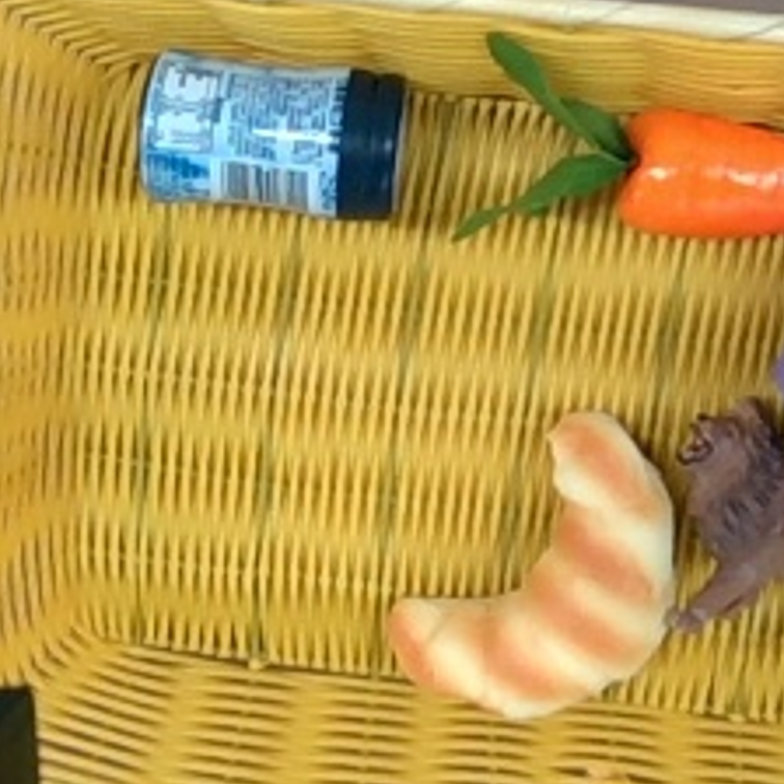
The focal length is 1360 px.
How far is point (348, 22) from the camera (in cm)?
40.2
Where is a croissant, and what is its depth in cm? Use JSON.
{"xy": [526, 649], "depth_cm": 46.2}
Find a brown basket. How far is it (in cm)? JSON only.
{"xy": [218, 435], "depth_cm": 47.8}
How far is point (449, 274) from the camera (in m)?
0.466
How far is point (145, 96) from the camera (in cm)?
40.9
